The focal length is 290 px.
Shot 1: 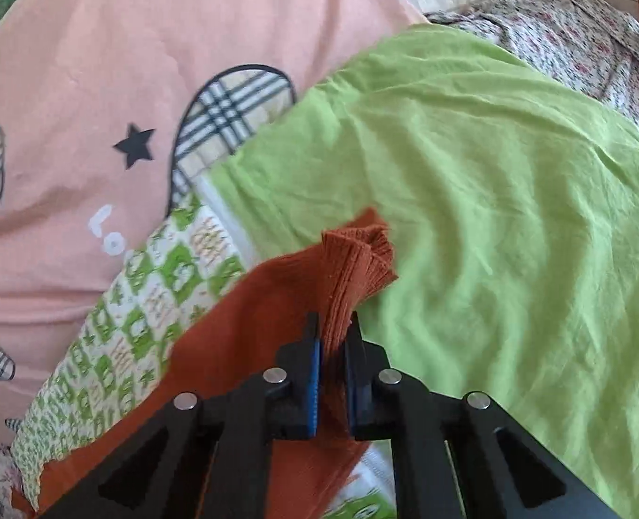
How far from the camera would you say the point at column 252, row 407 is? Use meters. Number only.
0.069
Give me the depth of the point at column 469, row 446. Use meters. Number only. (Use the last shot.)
0.057
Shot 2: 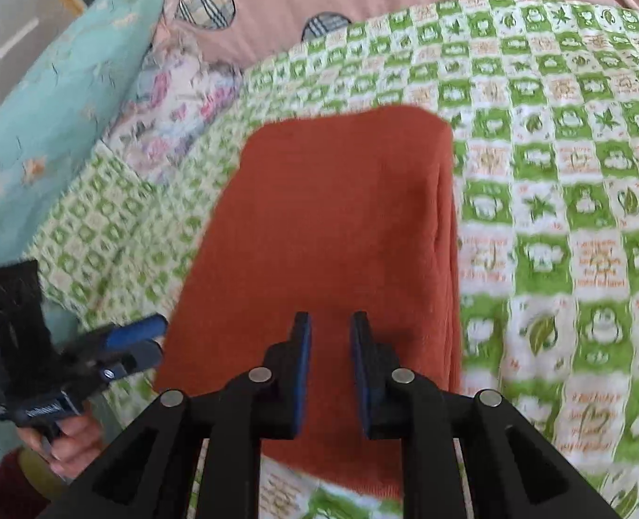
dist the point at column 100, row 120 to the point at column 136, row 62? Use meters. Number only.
0.168
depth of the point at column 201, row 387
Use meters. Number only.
0.185
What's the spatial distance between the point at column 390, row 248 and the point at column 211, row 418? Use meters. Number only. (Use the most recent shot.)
0.128
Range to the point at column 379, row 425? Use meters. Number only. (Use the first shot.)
0.070
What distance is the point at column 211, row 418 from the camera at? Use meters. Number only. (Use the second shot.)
0.069
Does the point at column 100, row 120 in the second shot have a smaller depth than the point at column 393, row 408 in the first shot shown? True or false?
False
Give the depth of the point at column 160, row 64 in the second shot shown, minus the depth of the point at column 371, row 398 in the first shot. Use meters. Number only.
0.432
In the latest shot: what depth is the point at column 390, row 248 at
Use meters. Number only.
0.162
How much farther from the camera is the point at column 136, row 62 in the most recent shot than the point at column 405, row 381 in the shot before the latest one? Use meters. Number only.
0.382
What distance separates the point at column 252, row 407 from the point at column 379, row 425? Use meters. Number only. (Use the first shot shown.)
0.035
